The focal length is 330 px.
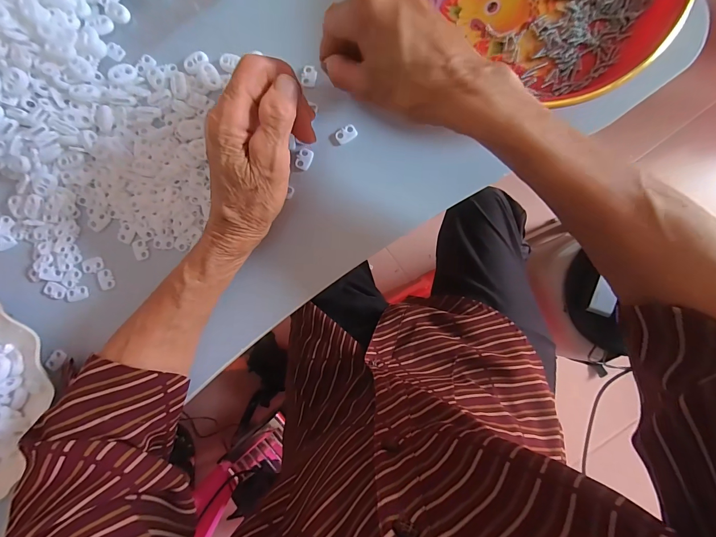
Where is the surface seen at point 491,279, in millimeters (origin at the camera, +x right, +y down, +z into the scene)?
(190, 15, 467)

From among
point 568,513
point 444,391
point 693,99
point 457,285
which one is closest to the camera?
point 568,513

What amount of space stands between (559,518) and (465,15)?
1.194ft

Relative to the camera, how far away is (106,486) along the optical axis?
0.21 m

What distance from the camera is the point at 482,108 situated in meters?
0.18

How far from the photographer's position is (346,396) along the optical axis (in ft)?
1.27

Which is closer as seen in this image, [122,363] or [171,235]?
[122,363]

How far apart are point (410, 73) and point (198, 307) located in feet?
0.71

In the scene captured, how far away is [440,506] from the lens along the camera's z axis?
0.21 metres

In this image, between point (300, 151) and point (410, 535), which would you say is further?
point (300, 151)

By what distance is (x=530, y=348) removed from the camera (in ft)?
1.38

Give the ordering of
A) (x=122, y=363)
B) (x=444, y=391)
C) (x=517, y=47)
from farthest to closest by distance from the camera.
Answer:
(x=444, y=391)
(x=517, y=47)
(x=122, y=363)

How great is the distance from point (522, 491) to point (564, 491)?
24 mm

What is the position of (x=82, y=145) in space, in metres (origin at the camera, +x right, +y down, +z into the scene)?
(-0.236, -0.105, 0.280)

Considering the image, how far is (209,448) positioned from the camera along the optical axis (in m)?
1.04

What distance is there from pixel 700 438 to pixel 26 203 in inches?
20.27

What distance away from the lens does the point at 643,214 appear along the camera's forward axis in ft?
0.59

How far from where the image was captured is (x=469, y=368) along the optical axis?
40.8cm

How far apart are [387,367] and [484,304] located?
158mm

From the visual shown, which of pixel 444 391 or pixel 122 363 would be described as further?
pixel 444 391

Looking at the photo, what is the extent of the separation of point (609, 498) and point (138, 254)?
0.37 m

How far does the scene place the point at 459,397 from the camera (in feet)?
1.19

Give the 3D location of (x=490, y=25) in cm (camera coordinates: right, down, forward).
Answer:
(11.1, -20.2, 27.2)
